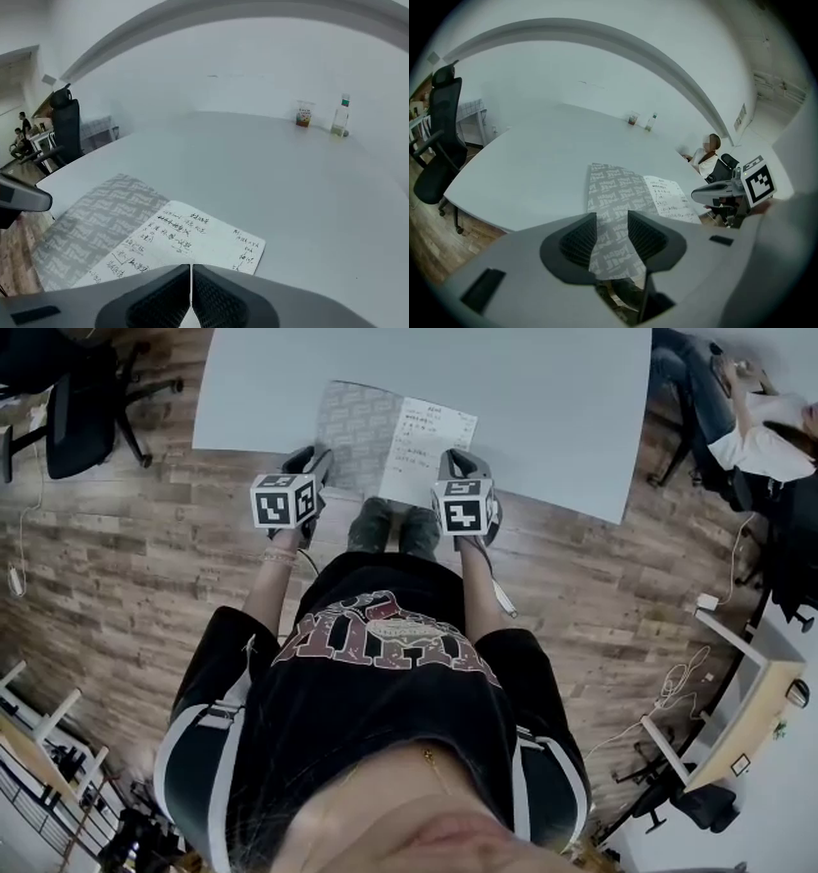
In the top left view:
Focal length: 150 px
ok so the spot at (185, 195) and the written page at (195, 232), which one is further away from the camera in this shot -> The spot at (185, 195).
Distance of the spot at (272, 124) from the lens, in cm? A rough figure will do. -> 68 cm.
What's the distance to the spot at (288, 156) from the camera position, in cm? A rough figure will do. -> 36 cm.
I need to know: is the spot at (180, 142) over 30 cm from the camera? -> Yes.
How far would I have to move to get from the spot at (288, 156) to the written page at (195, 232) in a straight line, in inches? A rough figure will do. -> 12 in.
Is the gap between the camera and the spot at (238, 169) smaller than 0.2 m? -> No.
